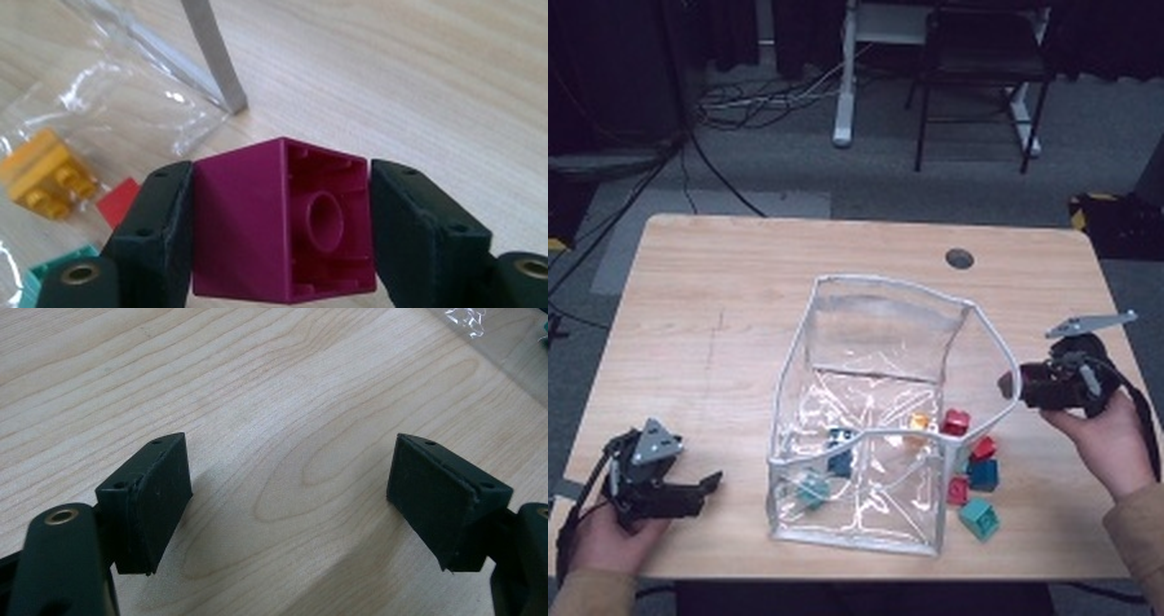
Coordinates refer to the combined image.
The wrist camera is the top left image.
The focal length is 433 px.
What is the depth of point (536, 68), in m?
0.211
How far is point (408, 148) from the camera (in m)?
0.203
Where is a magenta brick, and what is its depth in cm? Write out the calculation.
Location: (282, 221)
Opposite edges: (284, 137), (284, 303)
Span in the image = 303 - 137 = 166 px
Actual span ≈ 3.3 cm
Depth = focal length · actual span / span in the image = 433 · 3.3 / 166 = 8.6 cm
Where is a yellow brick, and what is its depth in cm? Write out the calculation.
Location: (42, 171)
Opposite edges: (20, 148), (73, 212)
Span in the image = √((73 - 20)² + (212 - 148)²) = 83 px
Actual span ≈ 3.9 cm
Depth = focal length · actual span / span in the image = 433 · 3.9 / 83 = 20.3 cm
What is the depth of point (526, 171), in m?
0.192
